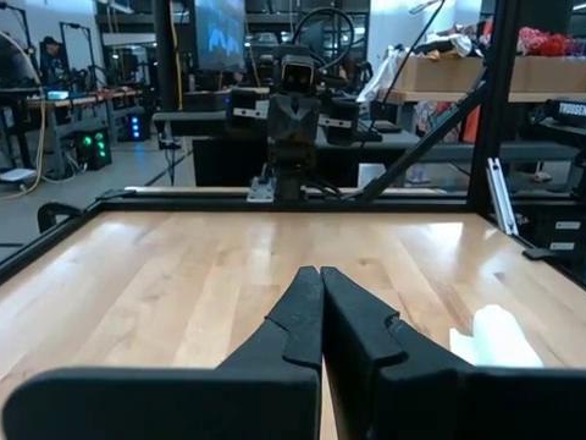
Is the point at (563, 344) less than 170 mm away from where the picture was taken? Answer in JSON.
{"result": false}
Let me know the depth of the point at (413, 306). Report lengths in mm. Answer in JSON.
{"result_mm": 451}
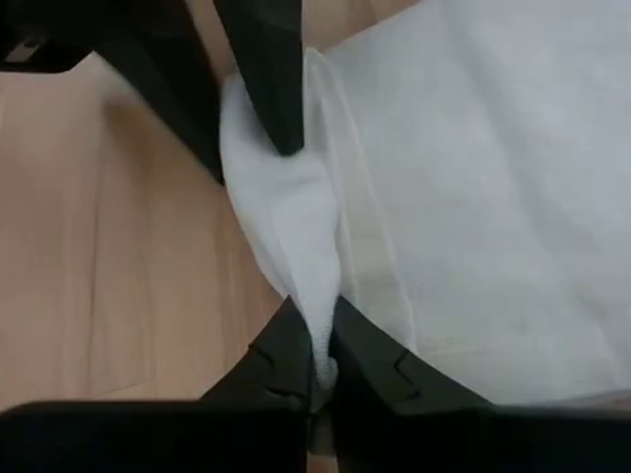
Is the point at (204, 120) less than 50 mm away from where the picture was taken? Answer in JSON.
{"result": false}
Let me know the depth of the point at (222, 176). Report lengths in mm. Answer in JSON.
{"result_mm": 125}
